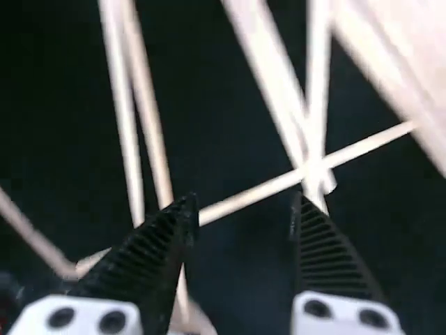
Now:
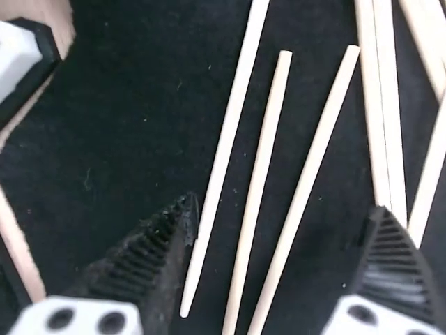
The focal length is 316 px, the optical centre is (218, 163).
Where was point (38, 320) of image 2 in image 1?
on the gripper
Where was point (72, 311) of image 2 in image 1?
on the gripper
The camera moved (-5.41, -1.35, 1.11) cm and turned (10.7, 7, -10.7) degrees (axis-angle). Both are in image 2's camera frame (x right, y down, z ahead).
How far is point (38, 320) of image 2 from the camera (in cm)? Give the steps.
In image 1: it moves with the camera, so can't triangulate
Depth by eye ≈ 7.0 cm
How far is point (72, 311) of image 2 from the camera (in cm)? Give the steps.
In image 1: it moves with the camera, so can't triangulate
Depth by eye ≈ 7.3 cm
